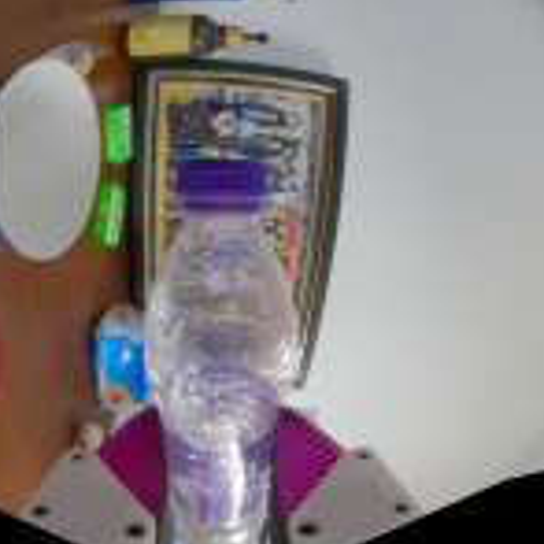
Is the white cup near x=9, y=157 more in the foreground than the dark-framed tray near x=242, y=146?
Yes.

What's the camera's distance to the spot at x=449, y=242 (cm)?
The spot at x=449, y=242 sits about 62.7 cm away.

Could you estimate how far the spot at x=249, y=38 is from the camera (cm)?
The camera is 36.1 cm from the spot at x=249, y=38.

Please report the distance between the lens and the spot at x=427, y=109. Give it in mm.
It's roughly 534 mm from the lens.

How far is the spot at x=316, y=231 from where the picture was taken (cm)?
Looks like 55.5 cm.

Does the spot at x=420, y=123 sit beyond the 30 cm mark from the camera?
Yes.

